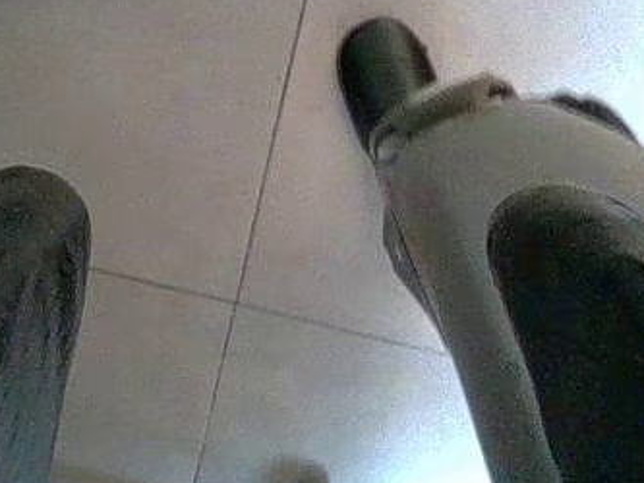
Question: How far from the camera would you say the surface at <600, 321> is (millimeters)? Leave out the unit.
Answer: 81

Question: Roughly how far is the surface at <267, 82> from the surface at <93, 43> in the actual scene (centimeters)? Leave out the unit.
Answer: 14

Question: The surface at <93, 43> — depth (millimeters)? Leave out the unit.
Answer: 584

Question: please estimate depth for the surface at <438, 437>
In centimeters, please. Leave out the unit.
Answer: 70

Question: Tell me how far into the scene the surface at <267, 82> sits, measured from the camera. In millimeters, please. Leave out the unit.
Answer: 594

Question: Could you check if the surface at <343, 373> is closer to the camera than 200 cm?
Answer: yes

